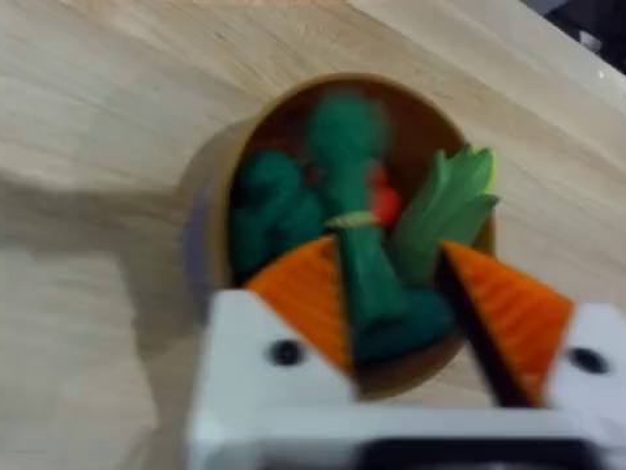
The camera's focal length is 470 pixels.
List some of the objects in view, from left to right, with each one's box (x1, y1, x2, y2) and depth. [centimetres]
- brown bowl: [207, 73, 496, 398]; 22.9 cm
- green toy vegetable: [228, 150, 323, 285]; 19.5 cm
- green toy vegetable: [308, 90, 407, 334]; 20.3 cm
- red toy vegetable: [369, 164, 400, 228]; 23.5 cm
- green toy vegetable: [390, 146, 498, 286]; 21.3 cm

